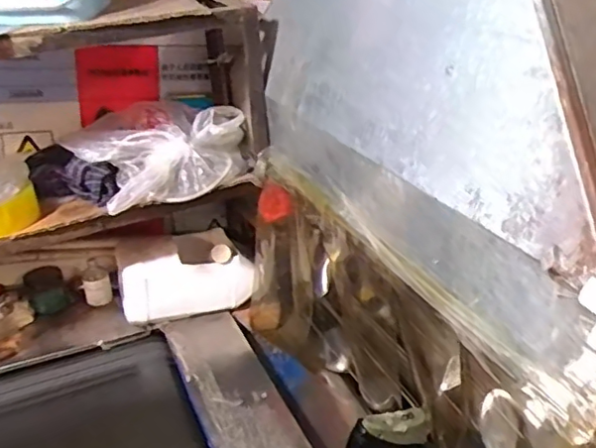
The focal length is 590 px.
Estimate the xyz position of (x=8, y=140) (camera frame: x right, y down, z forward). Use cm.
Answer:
(-51.0, -14.8, 104.3)

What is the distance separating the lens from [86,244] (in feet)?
3.845

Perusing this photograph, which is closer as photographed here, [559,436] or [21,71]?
[559,436]

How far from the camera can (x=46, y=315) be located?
1.152m

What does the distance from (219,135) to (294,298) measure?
347 millimetres

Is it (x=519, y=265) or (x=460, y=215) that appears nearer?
(x=519, y=265)

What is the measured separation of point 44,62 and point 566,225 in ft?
2.839

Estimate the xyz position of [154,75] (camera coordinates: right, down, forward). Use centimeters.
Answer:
(-28.0, -28.8, 114.3)

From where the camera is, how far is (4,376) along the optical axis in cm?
102.4

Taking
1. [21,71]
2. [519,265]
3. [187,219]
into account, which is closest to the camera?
[519,265]

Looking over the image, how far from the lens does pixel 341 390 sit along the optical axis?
1.061 meters

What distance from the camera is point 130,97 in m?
1.150

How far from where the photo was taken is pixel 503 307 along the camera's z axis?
57.4cm

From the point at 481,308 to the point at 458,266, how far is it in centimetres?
5.2

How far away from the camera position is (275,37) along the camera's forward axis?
3.290 ft

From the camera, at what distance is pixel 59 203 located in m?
1.010

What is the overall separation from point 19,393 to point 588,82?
3.175 feet

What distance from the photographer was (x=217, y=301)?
1156 mm

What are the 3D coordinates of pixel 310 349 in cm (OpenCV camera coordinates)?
(2.4, 23.5, 109.7)

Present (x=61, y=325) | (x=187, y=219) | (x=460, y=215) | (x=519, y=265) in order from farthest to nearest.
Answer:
1. (x=187, y=219)
2. (x=61, y=325)
3. (x=460, y=215)
4. (x=519, y=265)

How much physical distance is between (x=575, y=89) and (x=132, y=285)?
2.756 feet

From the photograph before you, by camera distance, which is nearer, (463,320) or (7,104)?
(463,320)

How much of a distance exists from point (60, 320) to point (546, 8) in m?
0.993
